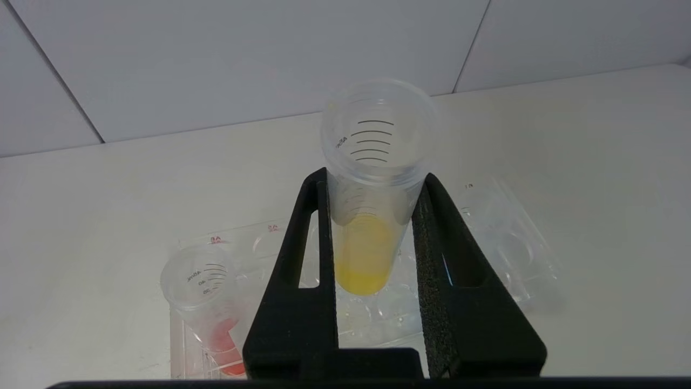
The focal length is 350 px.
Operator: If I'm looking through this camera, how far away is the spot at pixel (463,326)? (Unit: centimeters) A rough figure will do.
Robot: 7cm
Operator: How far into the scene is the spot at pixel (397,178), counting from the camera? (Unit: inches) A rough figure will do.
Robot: 4in
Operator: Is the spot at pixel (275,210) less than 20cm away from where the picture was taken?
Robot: nope
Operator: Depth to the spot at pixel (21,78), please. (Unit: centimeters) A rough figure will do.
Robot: 28cm
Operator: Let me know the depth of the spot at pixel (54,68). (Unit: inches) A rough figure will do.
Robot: 11in
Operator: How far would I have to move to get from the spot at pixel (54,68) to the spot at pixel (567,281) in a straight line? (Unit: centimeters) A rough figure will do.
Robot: 47cm
